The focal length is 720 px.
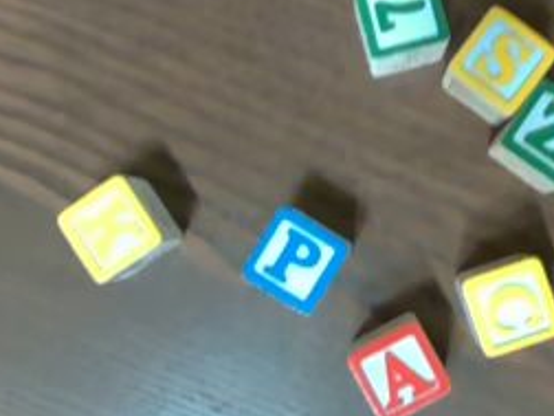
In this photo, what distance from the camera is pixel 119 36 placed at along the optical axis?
0.31m

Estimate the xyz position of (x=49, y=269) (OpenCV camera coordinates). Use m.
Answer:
(-0.094, 0.026, 0.309)

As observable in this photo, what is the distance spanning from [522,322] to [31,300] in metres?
0.20

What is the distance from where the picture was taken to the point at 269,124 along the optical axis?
29.8cm

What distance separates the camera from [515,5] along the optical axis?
286mm

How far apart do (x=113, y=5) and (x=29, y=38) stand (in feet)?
0.12

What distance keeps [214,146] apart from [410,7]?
0.10 metres

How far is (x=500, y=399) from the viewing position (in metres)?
0.28

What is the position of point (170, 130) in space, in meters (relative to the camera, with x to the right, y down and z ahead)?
(-0.043, -0.032, 0.304)

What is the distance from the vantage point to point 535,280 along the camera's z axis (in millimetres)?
251

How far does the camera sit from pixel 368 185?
0.29 m

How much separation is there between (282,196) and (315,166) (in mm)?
19

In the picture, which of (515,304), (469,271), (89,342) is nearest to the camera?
(515,304)

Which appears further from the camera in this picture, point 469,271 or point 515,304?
point 469,271

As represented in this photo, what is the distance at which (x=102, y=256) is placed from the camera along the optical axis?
27.4 cm

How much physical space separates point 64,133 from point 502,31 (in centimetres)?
18.2

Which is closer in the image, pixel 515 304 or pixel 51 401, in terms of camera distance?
pixel 515 304

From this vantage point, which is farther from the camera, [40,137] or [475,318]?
[40,137]

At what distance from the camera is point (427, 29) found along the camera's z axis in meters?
0.26

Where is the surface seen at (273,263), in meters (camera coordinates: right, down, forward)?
(-0.001, 0.020, 0.264)

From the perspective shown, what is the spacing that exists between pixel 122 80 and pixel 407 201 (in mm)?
129

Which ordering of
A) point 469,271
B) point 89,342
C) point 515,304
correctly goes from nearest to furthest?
point 515,304, point 469,271, point 89,342

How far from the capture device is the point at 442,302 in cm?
28.5
